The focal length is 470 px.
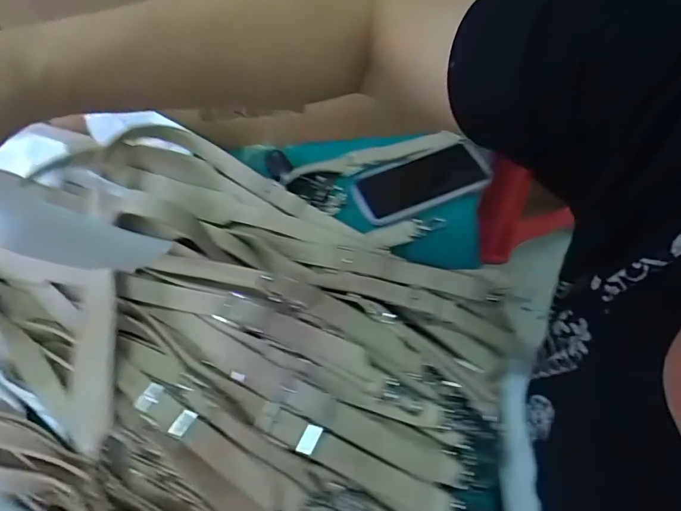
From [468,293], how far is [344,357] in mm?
163

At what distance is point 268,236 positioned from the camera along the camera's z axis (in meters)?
0.553

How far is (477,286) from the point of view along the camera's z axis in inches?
20.46

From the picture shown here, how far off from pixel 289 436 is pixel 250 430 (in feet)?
0.113

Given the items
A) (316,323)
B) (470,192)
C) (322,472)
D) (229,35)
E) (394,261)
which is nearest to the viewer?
(229,35)

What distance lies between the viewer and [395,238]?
57.0 cm

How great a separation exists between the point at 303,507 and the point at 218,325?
0.185 m

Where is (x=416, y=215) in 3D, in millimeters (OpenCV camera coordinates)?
(94, -49, 587)

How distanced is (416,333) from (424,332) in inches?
0.52

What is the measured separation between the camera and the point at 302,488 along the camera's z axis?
40.7 cm

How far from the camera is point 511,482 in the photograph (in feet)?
1.720

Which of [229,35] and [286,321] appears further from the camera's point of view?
[286,321]

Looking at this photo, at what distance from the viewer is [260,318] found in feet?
1.510

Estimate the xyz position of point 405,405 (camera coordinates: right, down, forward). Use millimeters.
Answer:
(59, 137, 429)

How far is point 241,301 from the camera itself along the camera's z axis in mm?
472

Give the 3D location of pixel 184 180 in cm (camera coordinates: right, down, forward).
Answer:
(-20.8, -10.1, 63.1)

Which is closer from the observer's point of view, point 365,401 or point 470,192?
point 365,401

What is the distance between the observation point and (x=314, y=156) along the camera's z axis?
2.193 ft

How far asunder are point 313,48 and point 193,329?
0.316 m

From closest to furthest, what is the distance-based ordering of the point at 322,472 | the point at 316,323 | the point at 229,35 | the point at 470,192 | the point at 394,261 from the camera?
the point at 229,35, the point at 322,472, the point at 316,323, the point at 394,261, the point at 470,192

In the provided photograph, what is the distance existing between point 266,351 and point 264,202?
0.204 metres

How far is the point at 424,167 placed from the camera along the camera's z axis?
626mm
